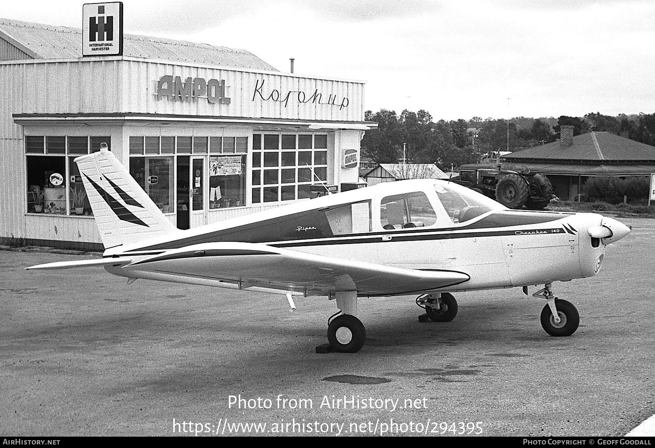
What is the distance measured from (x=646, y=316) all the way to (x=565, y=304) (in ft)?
7.03

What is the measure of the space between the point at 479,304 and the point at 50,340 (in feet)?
22.1

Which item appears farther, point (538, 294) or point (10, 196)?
point (10, 196)

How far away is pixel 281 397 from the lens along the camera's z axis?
7367mm

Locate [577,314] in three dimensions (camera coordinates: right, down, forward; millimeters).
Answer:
(3188, 1152, 9836)

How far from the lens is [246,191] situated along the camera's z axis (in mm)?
23375

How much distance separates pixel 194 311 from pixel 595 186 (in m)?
31.3

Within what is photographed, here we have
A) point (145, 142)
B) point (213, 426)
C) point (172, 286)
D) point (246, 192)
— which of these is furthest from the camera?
point (246, 192)

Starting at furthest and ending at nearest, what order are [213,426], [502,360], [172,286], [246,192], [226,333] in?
[246,192] > [172,286] > [226,333] > [502,360] > [213,426]

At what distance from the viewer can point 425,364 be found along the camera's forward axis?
339 inches

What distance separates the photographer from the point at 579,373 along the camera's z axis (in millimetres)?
7867

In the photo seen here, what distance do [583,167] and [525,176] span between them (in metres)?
14.2

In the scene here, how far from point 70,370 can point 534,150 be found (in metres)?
48.2

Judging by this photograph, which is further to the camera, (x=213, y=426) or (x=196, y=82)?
(x=196, y=82)

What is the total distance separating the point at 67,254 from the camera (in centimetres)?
1925

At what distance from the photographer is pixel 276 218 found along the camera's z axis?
10031 millimetres

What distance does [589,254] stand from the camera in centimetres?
934

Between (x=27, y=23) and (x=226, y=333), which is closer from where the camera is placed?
(x=226, y=333)

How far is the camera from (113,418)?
263 inches

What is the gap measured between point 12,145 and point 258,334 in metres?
13.2

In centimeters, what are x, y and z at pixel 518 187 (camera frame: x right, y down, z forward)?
(811, -157, 3269)

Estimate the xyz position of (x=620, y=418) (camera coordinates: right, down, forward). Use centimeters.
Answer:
(242, 160, 636)

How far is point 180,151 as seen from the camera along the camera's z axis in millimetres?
20984
